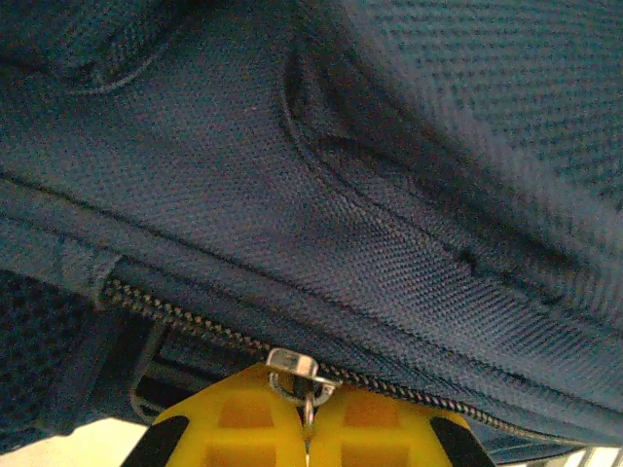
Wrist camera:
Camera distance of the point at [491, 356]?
roughly 6.5 cm
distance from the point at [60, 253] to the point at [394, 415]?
roughly 6.2 cm
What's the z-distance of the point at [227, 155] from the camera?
roughly 6.5 cm
